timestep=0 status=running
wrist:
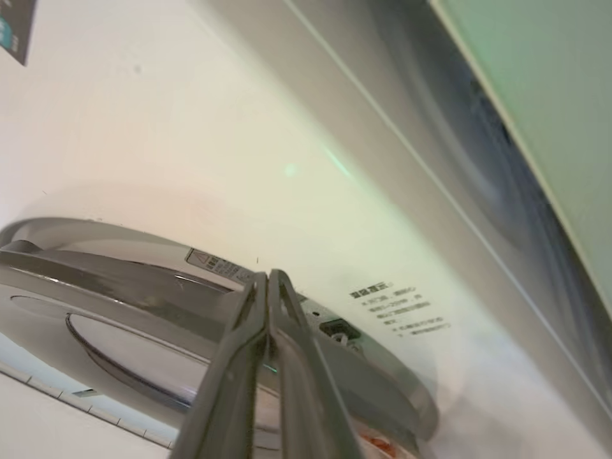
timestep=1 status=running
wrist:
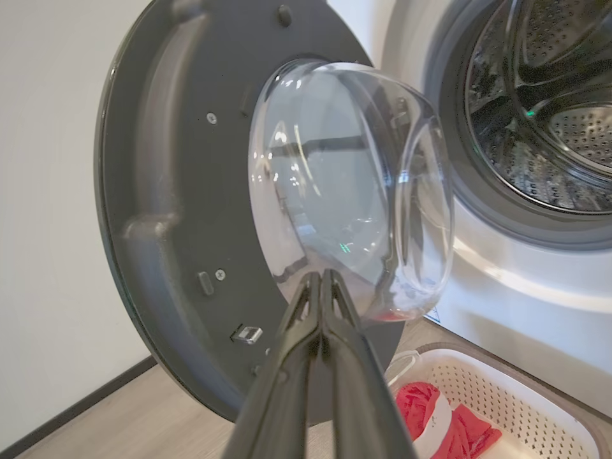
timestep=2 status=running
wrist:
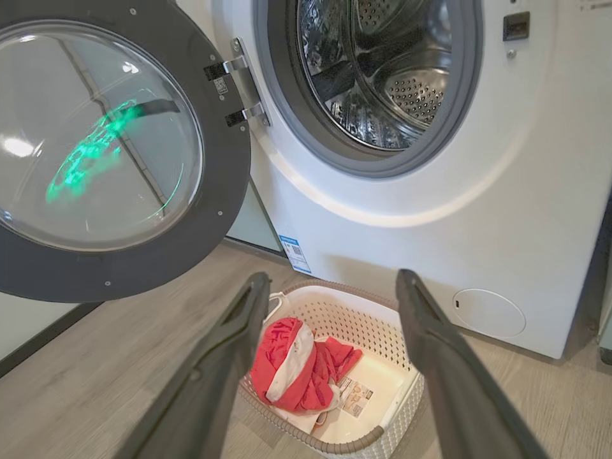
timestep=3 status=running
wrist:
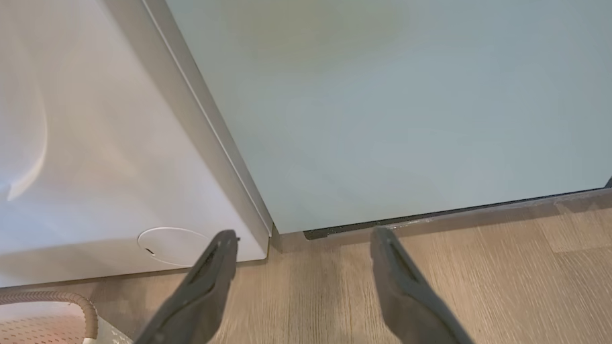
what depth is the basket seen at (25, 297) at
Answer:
37.0 cm or so.
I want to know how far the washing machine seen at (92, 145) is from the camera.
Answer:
I'd say 29.9 cm.
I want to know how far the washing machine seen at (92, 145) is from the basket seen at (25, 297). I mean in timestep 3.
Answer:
Looks like 23.6 cm.
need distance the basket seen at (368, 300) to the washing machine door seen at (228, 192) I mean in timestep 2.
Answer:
Straight line: 30.3 cm.
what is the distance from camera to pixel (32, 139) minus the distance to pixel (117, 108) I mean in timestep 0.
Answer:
Roughly 2.2 cm farther from the camera.
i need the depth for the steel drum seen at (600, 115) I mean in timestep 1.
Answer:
The depth is 45.7 cm.
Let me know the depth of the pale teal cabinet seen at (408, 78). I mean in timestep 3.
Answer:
26.5 cm, roughly.
